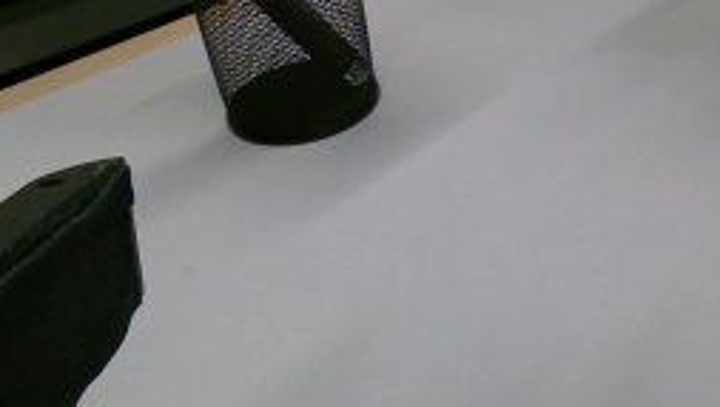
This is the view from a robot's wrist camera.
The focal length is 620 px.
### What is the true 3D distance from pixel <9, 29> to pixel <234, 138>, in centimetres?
I get 146.5 cm.

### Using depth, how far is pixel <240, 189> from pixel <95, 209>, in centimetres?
About 20.2 cm, straight-line.

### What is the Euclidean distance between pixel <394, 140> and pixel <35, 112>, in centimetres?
roughly 23.3 cm

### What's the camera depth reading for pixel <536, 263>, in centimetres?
It's about 21.8 cm away.

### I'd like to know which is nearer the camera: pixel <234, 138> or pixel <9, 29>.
That's pixel <234, 138>.

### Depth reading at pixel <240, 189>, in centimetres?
It's about 28.3 cm away.

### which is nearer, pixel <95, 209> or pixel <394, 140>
It looks like pixel <95, 209> is nearer.

